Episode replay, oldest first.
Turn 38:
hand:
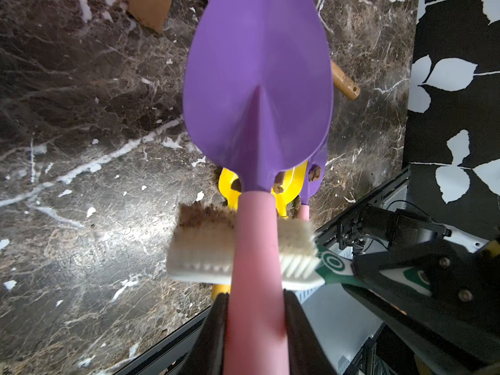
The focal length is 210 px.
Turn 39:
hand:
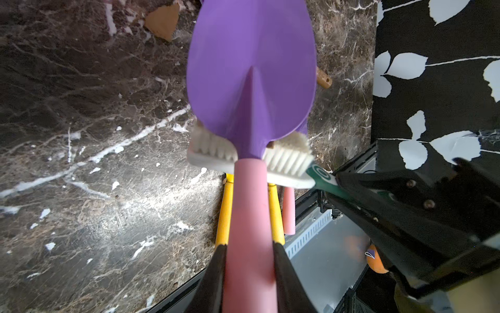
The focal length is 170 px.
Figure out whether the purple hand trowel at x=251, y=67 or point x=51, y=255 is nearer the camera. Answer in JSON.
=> {"answer": "purple hand trowel at x=251, y=67"}
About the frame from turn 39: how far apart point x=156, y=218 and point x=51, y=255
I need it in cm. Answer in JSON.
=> {"answer_cm": 9.1}
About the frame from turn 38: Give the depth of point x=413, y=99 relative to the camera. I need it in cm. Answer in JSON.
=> {"answer_cm": 60.5}
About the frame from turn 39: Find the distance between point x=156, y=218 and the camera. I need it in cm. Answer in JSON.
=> {"answer_cm": 21.8}
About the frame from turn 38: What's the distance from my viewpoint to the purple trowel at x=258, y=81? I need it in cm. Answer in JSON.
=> {"answer_cm": 9.8}
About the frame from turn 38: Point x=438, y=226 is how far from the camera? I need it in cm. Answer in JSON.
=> {"answer_cm": 37.8}
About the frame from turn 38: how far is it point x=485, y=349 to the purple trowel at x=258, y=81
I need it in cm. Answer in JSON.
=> {"answer_cm": 17.7}
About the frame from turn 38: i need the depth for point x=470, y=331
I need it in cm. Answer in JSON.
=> {"answer_cm": 11.4}
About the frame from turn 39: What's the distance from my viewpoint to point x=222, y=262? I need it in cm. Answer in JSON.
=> {"answer_cm": 7.2}
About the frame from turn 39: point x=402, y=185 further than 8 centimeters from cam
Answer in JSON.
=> {"answer": true}
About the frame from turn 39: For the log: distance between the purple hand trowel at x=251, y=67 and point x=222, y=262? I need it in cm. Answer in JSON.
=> {"answer_cm": 8.9}
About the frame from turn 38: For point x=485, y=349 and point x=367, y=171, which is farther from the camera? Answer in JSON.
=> {"answer": "point x=367, y=171"}
